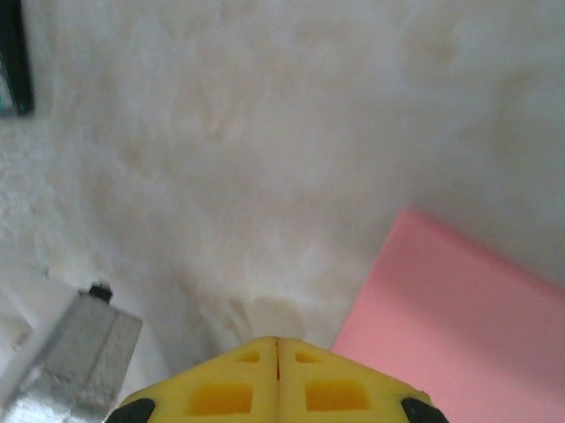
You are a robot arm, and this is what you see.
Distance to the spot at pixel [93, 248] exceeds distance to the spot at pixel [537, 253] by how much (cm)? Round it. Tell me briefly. Around 16 centimetres, I think.
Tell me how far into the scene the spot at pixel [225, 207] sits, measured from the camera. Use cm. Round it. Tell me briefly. I'd say 15 centimetres.
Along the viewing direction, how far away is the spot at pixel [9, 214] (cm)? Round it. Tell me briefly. Approximately 38 centimetres.
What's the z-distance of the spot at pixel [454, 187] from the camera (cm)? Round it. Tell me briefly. 10 centimetres, roughly.
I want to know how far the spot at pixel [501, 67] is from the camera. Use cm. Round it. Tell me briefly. About 9 centimetres from the camera.
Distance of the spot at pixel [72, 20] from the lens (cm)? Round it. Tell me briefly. Around 22 centimetres.
